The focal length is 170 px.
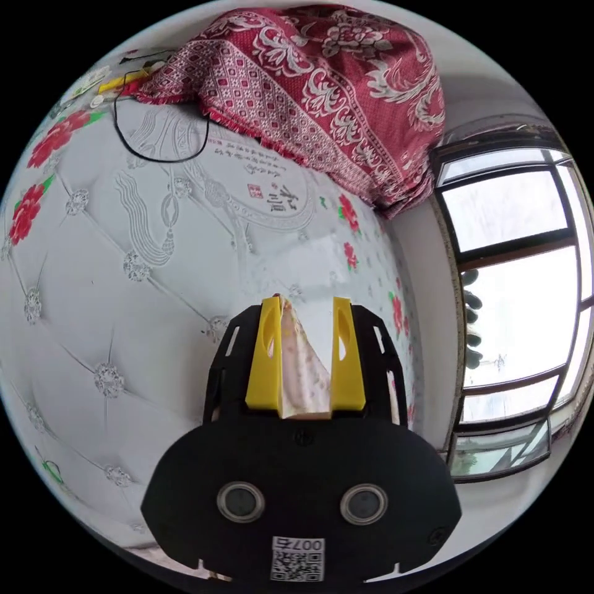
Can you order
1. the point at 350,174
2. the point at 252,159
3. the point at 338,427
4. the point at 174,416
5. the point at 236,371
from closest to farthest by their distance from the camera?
1. the point at 338,427
2. the point at 236,371
3. the point at 174,416
4. the point at 252,159
5. the point at 350,174

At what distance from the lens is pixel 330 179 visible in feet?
1.519

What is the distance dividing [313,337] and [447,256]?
106.2cm

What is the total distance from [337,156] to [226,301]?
1.577 feet

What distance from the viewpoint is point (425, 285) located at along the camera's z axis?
963mm

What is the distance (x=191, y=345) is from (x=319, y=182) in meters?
0.480

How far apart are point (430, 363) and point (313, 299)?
135.6 cm

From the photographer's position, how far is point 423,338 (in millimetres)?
1076

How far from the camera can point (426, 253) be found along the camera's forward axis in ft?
2.911

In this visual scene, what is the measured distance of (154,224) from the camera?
0.444ft

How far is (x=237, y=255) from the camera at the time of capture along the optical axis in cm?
21.2

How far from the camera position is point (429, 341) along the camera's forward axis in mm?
1048

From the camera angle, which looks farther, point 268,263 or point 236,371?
point 268,263

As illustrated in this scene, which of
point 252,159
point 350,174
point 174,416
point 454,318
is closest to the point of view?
point 174,416

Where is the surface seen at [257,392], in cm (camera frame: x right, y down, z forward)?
(-1.6, 3.5, 6.2)

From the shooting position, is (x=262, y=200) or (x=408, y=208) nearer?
(x=262, y=200)

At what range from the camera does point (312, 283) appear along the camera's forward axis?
1.046ft

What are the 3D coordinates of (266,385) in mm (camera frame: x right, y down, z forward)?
(-13, 33, 65)

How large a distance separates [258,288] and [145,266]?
5.58 inches

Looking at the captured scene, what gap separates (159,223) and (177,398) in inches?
7.29

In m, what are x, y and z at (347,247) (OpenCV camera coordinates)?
(0.135, -0.153, 0.455)

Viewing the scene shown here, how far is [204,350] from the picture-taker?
16.6 cm
